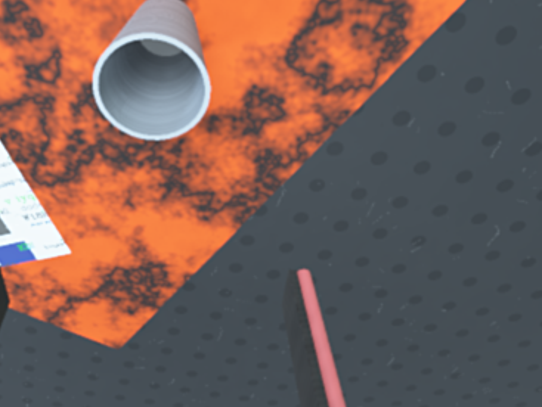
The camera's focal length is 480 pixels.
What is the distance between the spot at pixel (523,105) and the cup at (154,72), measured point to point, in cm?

31.0 centimeters.

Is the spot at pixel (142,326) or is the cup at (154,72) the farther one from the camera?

The spot at pixel (142,326).

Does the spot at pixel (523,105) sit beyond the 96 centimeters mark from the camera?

No.

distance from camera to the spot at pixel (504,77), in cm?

41.6 centimeters.

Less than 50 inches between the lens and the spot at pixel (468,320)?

Yes.

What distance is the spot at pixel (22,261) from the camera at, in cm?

49.6 centimeters.

